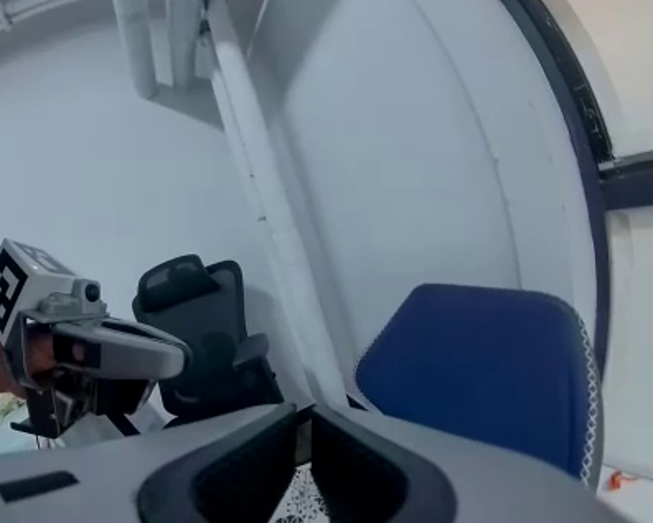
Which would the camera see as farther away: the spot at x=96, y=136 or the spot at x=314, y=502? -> I'd go with the spot at x=96, y=136.
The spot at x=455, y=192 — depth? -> 0.472m or so.
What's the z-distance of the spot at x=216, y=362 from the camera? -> Looks like 0.887m.
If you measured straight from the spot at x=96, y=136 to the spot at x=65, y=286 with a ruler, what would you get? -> About 1.311m, straight-line.
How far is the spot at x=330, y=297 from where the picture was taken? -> That's 1.051m.
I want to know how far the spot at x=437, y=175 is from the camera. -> Maybe 0.495m.
